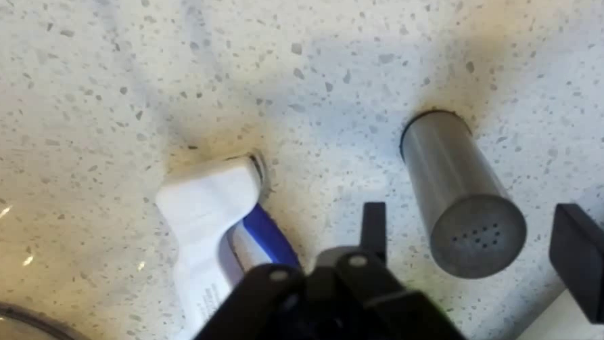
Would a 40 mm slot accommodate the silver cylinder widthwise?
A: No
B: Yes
B

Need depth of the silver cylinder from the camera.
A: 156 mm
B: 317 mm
A

